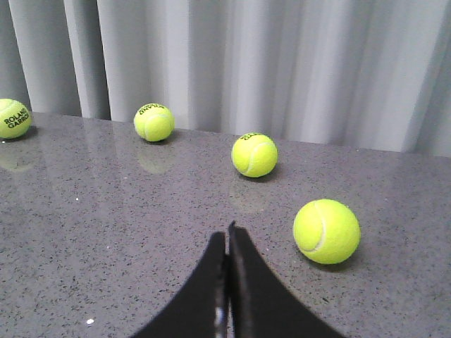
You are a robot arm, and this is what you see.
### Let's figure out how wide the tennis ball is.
around 0.067 m

